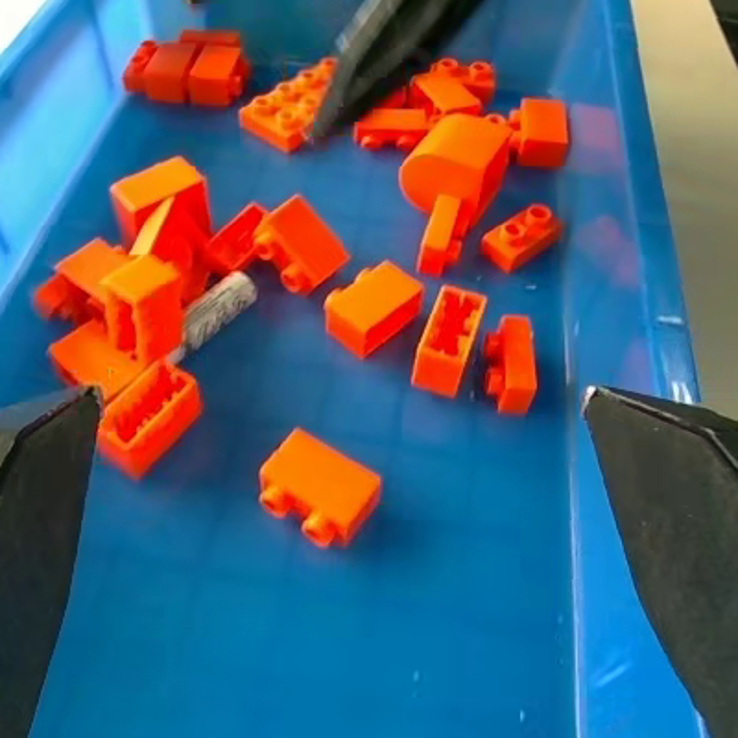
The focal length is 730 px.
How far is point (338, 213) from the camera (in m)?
0.289
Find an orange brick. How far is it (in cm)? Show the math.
Pixel: (368, 312)
Opposite edges: (333, 335), (412, 278)
Span in pixels = √((412 − 333)² + (335 − 278)²) = 97 px
True span ≈ 3.3 cm
Distance = focal length × true span ÷ span in pixels = 730 × 3.3 ÷ 97 = 24.8 cm
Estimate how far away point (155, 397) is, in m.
0.217
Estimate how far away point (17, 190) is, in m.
0.266
